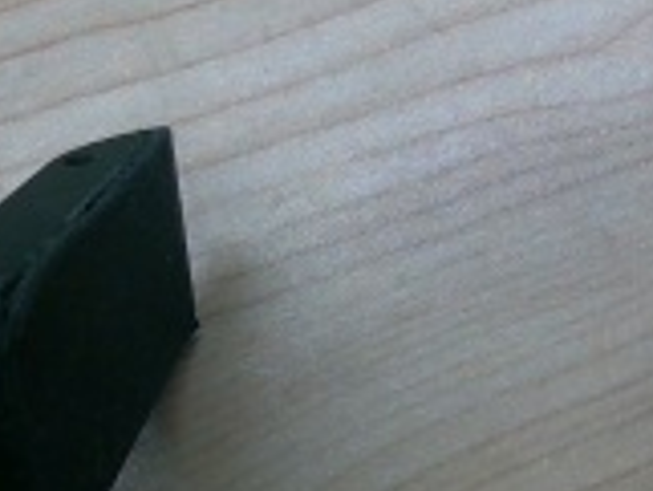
**Question:** Estimate the true distance between the spot at (139,221) and the spot at (407,111). Measure in mm. Digits only.
**Answer:** 40

**Question:** The spot at (83,71) from the spot at (326,148), distance? Measure in mm. Digits only.
**Answer:** 34

**Question:** Estimate depth: the spot at (83,71). Measure in mm. Digits only.
**Answer:** 119

**Question:** Report the point-to-point distance between the spot at (237,119) and the spot at (586,204). Measure in mm. Digits only.
**Answer:** 45

**Question:** Farther one, the spot at (237,119) or the spot at (139,221)?
**Answer:** spot at (237,119)

**Question:** Is the spot at (586,204) less than 200 millimetres from the camera? Reply YES or NO.
**Answer:** YES.

**Question:** Tell me whether the spot at (22,290) is closer to the camera than the spot at (407,111). Reply YES or NO.
**Answer:** YES.

**Question:** How far back from the lens is the spot at (326,148)? Measure in mm. Digits only.
**Answer:** 112

